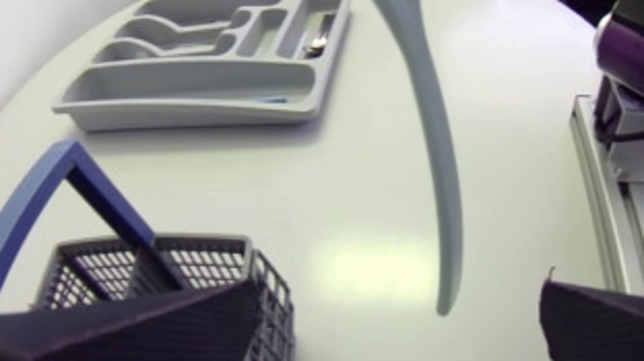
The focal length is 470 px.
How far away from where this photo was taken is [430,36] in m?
0.590

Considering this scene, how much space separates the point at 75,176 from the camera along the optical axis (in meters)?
0.209

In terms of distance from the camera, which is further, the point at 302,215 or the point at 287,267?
the point at 302,215

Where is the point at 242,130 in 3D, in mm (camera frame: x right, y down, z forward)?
(-89, -54, 516)

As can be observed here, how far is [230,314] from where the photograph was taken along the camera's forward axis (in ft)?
0.319

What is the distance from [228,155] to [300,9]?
26.3cm

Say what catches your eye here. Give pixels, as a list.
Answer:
- utensil (432, 126)
- grey organizer (201, 50)

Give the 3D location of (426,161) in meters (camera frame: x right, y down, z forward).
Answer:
(0.099, -0.018, 0.437)

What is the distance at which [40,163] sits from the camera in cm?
19.0

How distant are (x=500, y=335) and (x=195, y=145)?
37.3 centimetres

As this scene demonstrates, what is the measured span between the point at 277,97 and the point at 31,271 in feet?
1.135

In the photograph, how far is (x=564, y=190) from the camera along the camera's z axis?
384 millimetres

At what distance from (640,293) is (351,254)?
22.9 cm

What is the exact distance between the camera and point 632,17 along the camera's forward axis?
268 mm

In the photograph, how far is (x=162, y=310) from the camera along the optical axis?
7.3 centimetres

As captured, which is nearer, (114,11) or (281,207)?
(281,207)

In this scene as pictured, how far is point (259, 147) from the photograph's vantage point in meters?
0.492

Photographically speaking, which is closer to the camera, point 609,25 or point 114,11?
point 609,25
